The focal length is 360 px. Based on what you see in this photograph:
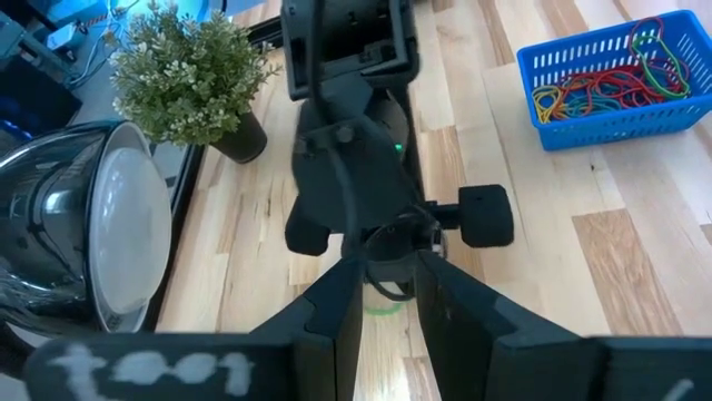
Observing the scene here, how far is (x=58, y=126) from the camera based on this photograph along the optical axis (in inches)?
116.83

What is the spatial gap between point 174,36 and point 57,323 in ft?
1.067

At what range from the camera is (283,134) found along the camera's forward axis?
55.2 centimetres

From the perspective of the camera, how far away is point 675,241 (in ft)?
0.985

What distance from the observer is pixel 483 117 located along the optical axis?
43.4 centimetres

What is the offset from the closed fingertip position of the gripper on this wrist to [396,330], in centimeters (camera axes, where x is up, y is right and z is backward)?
(-10.2, 2.7, -23.6)

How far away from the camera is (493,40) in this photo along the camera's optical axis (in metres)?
0.492

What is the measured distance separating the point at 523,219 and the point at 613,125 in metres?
0.119

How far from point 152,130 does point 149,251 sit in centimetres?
26.8

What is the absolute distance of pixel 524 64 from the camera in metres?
0.390

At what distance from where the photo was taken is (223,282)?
1.475ft

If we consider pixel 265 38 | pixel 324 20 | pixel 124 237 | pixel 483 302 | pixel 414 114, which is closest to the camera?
pixel 483 302

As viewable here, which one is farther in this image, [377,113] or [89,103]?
[89,103]

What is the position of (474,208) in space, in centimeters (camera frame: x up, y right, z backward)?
(-0.4, 9.0, -28.0)

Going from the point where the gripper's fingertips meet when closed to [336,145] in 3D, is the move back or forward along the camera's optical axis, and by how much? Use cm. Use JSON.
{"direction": "forward", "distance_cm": 7.1}

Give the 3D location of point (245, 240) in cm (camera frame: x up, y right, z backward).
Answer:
(-4.7, -14.8, -47.1)

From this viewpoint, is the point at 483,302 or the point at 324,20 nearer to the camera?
the point at 483,302

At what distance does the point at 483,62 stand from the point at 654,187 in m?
0.253

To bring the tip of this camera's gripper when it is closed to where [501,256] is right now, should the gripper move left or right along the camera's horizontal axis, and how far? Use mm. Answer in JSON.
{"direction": "right", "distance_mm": 127}

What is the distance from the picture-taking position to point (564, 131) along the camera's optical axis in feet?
1.138

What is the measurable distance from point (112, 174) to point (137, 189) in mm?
17

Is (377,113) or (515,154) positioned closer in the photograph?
(377,113)

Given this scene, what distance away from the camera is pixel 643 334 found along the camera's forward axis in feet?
0.909

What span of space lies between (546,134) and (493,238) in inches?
5.87

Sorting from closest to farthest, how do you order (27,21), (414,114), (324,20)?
(324,20) → (414,114) → (27,21)

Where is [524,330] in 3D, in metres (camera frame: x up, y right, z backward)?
(-0.021, 0.028, -0.061)

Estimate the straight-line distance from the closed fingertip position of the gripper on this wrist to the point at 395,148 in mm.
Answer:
85
